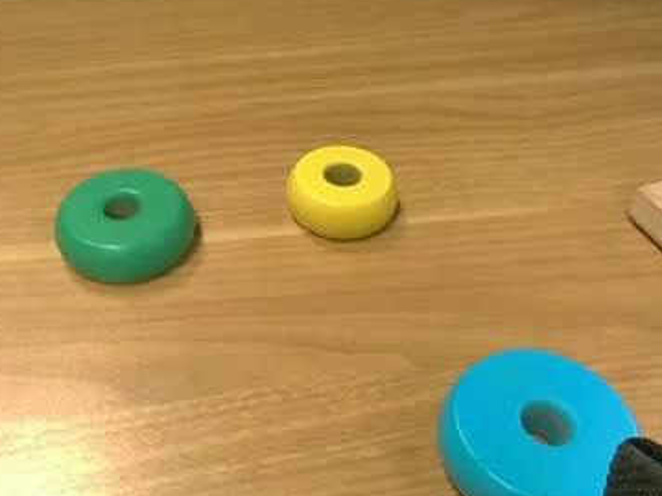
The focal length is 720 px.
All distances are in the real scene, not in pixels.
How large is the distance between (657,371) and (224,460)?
0.160 metres

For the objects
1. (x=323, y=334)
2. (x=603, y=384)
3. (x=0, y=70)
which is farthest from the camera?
(x=0, y=70)

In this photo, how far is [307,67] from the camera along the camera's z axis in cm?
42.1

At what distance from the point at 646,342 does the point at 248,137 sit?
7.97 inches

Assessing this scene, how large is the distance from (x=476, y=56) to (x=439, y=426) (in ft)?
0.900

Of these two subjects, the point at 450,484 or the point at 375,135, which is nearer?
the point at 450,484

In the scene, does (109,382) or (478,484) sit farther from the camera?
(109,382)

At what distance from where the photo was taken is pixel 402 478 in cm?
23.4

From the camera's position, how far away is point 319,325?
0.912 ft

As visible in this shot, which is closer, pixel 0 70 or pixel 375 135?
pixel 375 135

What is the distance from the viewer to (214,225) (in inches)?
12.41

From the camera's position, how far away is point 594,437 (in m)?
0.228

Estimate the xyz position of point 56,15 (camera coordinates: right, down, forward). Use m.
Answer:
(-0.181, -0.153, 0.456)

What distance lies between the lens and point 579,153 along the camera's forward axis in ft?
1.221

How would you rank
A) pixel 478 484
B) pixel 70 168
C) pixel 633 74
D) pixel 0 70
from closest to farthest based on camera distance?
pixel 478 484 < pixel 70 168 < pixel 0 70 < pixel 633 74

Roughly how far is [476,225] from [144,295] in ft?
0.484

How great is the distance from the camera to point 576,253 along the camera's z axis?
317 mm

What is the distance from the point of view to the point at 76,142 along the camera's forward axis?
354 millimetres

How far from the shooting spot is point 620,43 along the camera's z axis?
1.519 feet

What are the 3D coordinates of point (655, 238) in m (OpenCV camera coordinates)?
(0.136, -0.004, 0.317)

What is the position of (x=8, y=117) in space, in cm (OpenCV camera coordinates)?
(-17.2, -7.0, 36.7)

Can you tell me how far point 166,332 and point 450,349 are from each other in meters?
0.106

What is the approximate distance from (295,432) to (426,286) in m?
0.087
